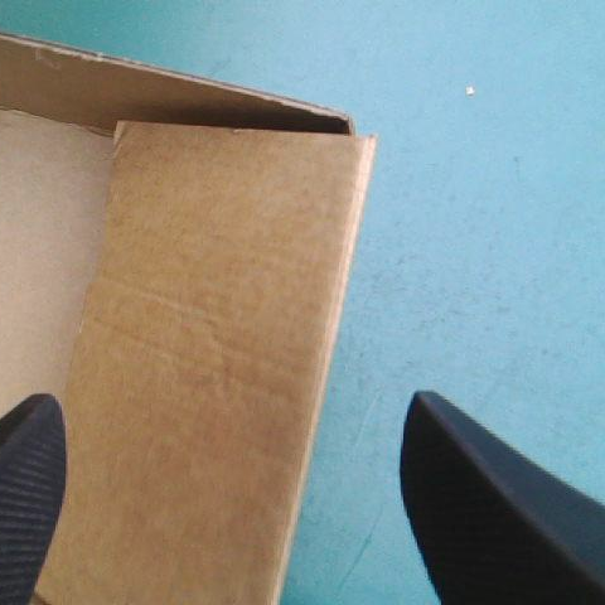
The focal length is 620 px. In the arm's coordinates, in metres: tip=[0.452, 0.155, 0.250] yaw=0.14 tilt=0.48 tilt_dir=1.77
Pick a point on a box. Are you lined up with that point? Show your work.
Box: pixel (48, 267)
Where the gripper would land: (233, 387)
Gap right in the image ≈ -0.085 m
Gap up in the image ≈ 0.052 m
Image right, in the arm's axes = (cos(yaw), sin(yaw)) = (cos(0.14), sin(0.14)) = (0.990, 0.140)
Image up, in the arm's axes = (-sin(yaw), cos(yaw)) = (-0.140, 0.990)
Move = gap right · image right + gap up · image up = -0.085 · (0.990, 0.140) + 0.052 · (-0.140, 0.990) = (-0.091, 0.040) m
New position = tip + move = (0.452, 0.155) + (-0.091, 0.040) = (0.361, 0.195) m
Distance to move = √((-0.091)² + 0.040²) = 0.099 m
Lined up (within 0.02 m)? 0.099 ≥ 0.02, so no
